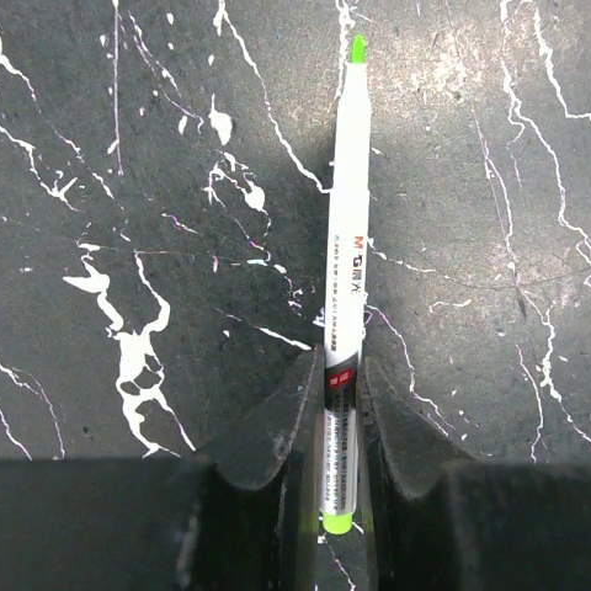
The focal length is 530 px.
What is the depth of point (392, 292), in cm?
16.4
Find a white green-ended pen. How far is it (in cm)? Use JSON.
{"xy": [347, 202], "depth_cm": 13.2}
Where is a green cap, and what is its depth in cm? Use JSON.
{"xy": [336, 522], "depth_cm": 15.5}
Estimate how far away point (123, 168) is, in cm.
15.3
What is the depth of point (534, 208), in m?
0.16
